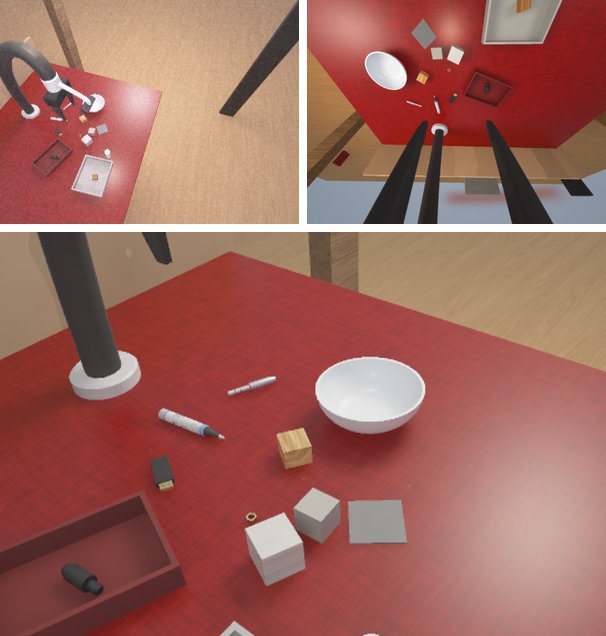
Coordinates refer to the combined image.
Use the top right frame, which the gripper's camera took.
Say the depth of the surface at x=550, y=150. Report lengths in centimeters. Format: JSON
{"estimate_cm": 72.0}

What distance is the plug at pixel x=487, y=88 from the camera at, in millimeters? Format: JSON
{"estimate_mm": 408}

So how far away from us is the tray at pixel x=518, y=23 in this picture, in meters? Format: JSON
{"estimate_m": 0.293}

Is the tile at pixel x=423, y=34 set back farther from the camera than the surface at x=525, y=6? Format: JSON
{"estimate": true}

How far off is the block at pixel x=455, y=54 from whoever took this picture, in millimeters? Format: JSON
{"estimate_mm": 313}

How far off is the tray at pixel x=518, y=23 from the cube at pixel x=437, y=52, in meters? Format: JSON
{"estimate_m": 0.240}

